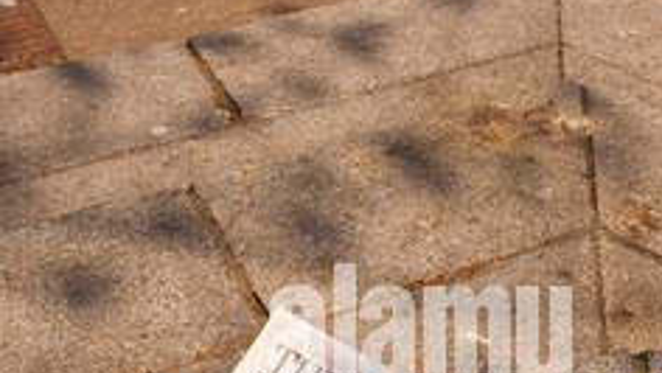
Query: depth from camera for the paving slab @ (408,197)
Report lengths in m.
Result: I'd estimate 1.046 metres.
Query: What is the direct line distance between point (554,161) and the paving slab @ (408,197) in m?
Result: They're about 0.111 metres apart.
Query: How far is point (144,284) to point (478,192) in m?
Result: It comes to 0.233 metres.
